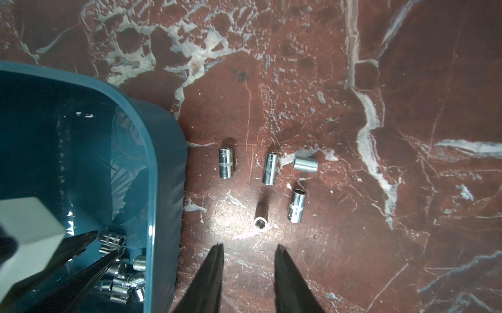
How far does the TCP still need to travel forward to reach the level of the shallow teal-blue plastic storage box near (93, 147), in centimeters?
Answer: about 10.4 cm
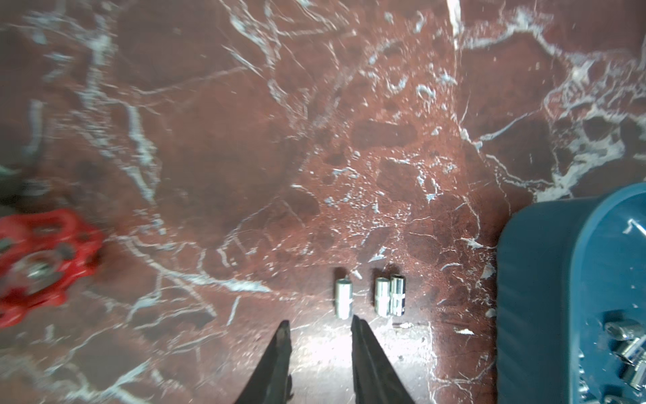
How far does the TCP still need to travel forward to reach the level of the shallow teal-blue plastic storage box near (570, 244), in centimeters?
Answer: about 3.5 cm
